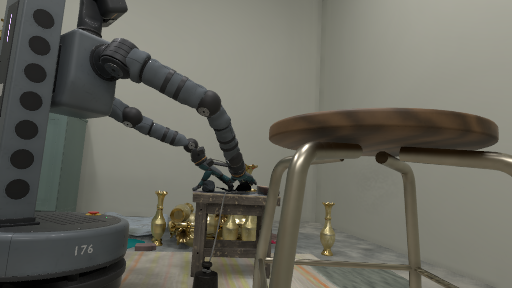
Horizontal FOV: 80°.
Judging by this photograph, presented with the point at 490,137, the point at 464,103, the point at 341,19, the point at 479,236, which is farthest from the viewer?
the point at 341,19

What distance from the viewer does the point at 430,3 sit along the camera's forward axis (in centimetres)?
166.2

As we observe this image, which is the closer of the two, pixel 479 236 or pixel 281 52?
pixel 479 236

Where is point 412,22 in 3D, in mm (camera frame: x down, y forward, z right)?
(-720, 1793, 927)

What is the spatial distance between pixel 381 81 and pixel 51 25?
187.2 cm

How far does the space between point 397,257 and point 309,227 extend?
97.5 centimetres

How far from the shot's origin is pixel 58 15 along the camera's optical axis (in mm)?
834

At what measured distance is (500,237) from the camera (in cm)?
119.0

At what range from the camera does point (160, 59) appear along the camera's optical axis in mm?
2807

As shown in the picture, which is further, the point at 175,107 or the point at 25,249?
the point at 175,107

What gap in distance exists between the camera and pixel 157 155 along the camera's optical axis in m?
2.71

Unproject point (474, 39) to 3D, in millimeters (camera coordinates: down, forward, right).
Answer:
(-474, 1374, 991)

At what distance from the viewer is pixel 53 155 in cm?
217.8

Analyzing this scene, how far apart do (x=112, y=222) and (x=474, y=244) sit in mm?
1428

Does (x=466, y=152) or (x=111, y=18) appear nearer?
(x=466, y=152)

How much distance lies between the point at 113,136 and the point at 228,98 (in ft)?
3.54

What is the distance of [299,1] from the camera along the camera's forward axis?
3165mm

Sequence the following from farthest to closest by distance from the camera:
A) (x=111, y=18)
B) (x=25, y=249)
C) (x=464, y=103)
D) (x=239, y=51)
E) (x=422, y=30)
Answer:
(x=239, y=51) > (x=422, y=30) > (x=464, y=103) > (x=111, y=18) > (x=25, y=249)

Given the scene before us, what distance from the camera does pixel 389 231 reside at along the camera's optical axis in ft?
6.06

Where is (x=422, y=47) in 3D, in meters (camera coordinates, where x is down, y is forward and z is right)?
(-0.540, 1.695, 0.932)

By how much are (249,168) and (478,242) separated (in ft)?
3.77

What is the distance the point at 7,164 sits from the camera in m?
0.73

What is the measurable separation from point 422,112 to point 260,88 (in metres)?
2.69
